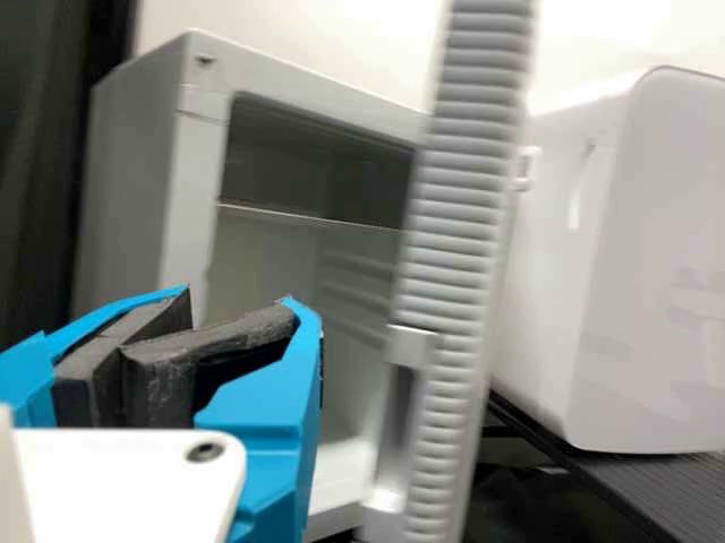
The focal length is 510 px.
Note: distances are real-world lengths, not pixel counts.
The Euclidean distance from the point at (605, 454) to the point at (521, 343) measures 0.128 metres.
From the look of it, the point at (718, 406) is 0.496 metres from the camera.
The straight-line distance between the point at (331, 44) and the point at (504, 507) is 0.587 metres.
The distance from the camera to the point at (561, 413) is 0.475 metres.
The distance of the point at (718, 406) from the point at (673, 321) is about 0.115 metres.
